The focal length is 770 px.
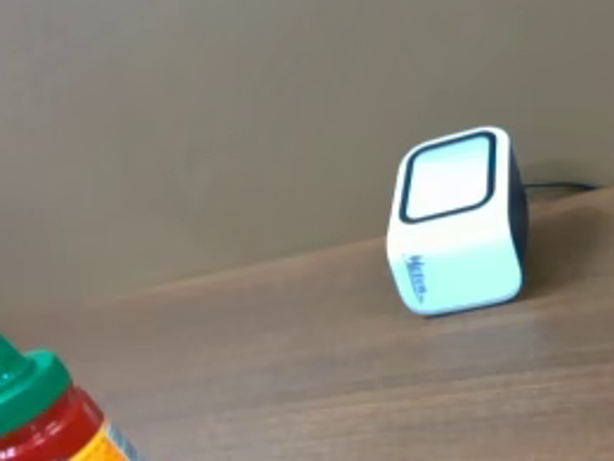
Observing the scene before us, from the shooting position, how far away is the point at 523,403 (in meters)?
0.408

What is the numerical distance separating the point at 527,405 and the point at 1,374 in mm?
253

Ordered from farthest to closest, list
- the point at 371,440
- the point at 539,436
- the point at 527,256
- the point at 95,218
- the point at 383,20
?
the point at 95,218 → the point at 383,20 → the point at 527,256 → the point at 371,440 → the point at 539,436

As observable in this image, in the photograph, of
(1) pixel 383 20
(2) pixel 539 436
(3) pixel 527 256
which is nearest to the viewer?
(2) pixel 539 436

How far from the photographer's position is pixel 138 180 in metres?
0.789

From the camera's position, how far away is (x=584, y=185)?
606 millimetres

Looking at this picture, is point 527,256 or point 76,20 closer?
point 527,256

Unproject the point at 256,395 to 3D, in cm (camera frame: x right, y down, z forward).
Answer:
(-3.2, 11.4, 54.6)

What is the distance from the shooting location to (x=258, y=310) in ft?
2.218

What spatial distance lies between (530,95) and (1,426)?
17.35 inches

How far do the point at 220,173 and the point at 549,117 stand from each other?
313mm

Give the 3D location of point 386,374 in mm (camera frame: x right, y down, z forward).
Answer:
(53, 93, 497)

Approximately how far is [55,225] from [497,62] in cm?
50.6

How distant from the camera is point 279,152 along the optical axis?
70.7 centimetres

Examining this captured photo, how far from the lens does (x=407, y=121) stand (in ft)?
2.106

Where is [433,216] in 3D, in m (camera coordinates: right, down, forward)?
(0.088, -0.010, 0.520)

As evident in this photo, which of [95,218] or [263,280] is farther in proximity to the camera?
[95,218]

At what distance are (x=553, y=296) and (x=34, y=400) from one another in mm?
320

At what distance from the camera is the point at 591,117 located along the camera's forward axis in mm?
576

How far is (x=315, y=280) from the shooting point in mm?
682

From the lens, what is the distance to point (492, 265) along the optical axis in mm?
496

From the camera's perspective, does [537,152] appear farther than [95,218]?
No

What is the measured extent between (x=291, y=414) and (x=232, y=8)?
34.3 cm
